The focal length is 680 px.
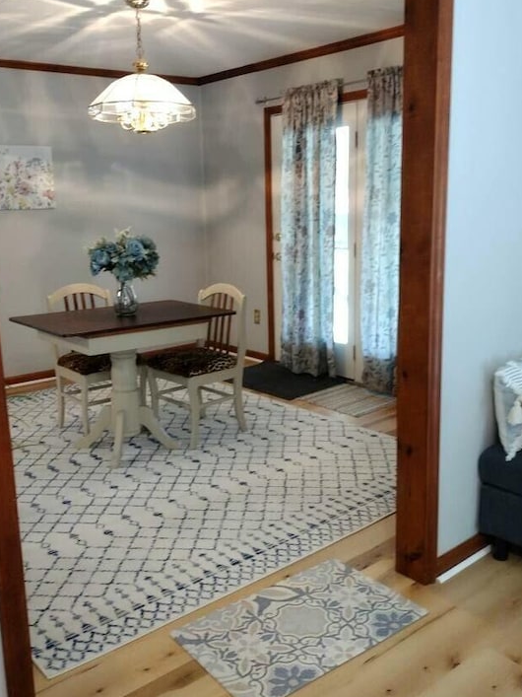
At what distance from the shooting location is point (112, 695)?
2030mm

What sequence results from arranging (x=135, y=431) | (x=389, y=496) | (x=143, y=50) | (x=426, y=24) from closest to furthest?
(x=426, y=24) < (x=389, y=496) < (x=135, y=431) < (x=143, y=50)

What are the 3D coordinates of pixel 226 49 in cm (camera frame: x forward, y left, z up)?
(497, 26, 219)

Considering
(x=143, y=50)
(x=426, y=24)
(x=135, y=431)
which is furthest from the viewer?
(x=143, y=50)

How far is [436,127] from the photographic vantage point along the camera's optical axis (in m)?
2.22

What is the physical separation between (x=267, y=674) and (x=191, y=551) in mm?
814

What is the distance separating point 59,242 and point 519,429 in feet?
13.5

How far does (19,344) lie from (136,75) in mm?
2649

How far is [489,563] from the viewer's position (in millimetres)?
2709

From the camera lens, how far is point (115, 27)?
13.9 feet

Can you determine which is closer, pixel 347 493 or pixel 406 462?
pixel 406 462

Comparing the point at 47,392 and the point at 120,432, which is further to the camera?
the point at 47,392

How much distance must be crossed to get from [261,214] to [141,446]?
259cm

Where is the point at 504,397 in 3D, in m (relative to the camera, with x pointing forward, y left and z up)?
(2.60, -0.94, -0.19)

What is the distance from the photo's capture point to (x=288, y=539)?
2.90 m

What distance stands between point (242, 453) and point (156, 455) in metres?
0.50

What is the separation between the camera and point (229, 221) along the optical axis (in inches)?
243

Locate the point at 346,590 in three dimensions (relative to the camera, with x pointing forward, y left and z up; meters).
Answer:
(2.53, -0.32, -0.91)

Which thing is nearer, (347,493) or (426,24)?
(426,24)

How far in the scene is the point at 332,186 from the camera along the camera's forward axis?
199 inches

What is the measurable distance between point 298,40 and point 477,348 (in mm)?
3150

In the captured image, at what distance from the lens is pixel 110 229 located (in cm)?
580

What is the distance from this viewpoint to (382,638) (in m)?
2.25
